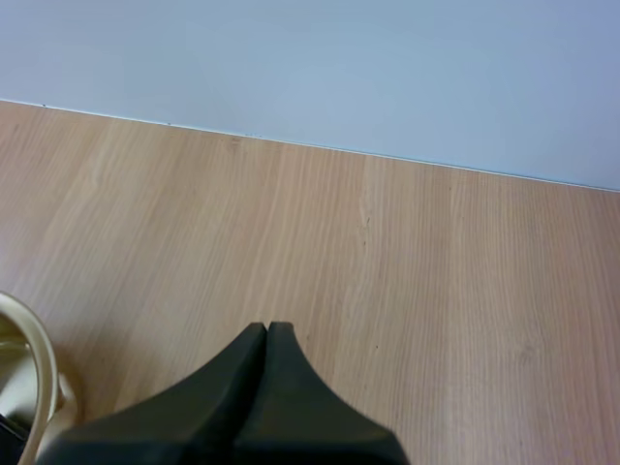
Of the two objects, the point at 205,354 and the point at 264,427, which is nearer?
the point at 264,427

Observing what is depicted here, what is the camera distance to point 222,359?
8.8cm

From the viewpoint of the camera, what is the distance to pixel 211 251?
31.8 centimetres

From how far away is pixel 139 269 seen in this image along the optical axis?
311 mm

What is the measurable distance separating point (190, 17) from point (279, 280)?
20.7 cm

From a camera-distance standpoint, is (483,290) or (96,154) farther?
(96,154)

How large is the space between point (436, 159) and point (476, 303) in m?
0.140

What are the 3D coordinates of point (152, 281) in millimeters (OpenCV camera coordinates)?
(-131, 37, 306)

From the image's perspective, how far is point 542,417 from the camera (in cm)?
25.9

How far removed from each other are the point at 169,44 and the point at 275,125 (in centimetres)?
11.0

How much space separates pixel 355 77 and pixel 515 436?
0.283 meters

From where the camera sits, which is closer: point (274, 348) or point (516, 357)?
point (274, 348)

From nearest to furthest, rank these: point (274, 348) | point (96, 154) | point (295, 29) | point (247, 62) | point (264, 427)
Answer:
point (264, 427) < point (274, 348) < point (295, 29) < point (247, 62) < point (96, 154)

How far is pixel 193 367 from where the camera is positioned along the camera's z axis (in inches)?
10.84

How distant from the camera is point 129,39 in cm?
29.5

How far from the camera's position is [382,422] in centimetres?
25.8

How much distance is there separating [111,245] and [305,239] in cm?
16.7

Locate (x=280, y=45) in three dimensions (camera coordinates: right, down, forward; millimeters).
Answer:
(-24, -141, 275)

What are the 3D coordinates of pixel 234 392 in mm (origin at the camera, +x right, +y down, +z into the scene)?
(-15, 30, 72)

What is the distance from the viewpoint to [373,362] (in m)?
0.277

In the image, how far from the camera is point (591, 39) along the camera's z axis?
0.761 feet

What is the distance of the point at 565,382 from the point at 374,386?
0.139 meters

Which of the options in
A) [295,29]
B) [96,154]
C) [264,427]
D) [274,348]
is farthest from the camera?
[96,154]
